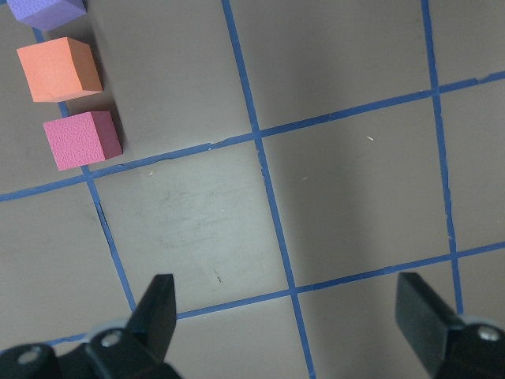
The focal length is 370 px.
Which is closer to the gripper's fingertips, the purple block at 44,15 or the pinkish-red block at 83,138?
the pinkish-red block

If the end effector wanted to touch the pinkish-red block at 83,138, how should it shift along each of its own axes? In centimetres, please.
23.0 cm left / 3.8 cm up / 29.4 cm forward

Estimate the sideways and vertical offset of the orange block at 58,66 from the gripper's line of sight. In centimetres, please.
24.8 cm left / 12.1 cm up

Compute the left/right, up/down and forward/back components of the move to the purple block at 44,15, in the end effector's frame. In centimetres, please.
26.6 cm left / 17.9 cm up / 30.1 cm forward

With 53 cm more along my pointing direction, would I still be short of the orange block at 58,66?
no

